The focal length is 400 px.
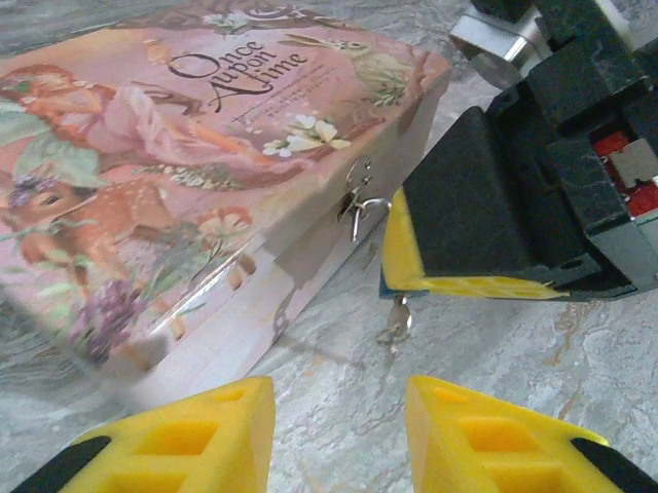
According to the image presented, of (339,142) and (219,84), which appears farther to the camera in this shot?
(219,84)

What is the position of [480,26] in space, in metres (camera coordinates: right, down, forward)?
(0.054, -0.082, 0.148)

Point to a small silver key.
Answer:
(397, 320)

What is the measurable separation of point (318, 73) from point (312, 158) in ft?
0.250

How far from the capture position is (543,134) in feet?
0.400

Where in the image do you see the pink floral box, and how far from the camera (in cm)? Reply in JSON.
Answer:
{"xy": [185, 175], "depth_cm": 15.6}

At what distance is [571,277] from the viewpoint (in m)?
0.115

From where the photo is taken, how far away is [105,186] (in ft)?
0.482

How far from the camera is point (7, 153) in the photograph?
5.99 inches

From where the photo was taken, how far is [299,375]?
19.7cm

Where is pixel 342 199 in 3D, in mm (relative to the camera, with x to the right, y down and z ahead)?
(4, -22, 188)

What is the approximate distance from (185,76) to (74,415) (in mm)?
169

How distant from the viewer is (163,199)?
146 millimetres

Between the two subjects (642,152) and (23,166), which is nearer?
(642,152)

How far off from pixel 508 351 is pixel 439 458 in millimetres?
171

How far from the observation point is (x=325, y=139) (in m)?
0.182

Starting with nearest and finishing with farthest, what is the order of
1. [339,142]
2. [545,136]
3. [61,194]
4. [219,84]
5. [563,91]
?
[563,91] < [545,136] < [61,194] < [339,142] < [219,84]

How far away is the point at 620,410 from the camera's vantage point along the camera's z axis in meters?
0.200

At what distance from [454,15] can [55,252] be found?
0.575 meters
